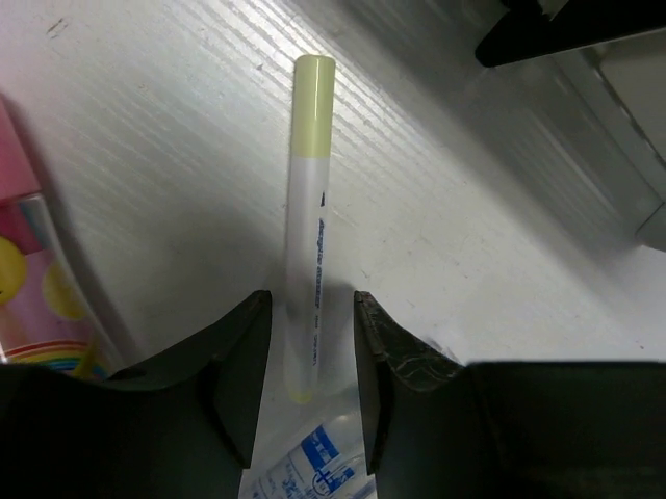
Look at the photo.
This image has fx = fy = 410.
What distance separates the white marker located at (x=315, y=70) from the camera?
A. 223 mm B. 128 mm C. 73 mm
B
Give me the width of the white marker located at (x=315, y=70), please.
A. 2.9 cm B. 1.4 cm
B
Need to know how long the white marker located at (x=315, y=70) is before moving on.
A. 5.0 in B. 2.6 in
A
